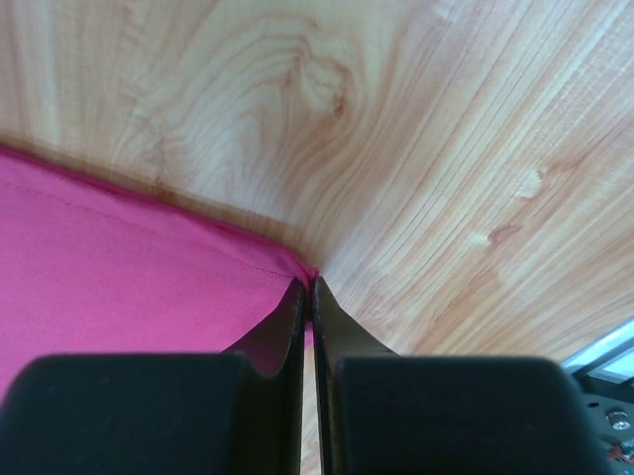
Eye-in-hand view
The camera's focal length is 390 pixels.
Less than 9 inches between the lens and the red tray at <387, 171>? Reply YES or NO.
no red tray in this image
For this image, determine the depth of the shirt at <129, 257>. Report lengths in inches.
5.9 inches
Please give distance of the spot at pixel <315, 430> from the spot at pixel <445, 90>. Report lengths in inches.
9.1 inches
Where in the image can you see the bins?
not in frame
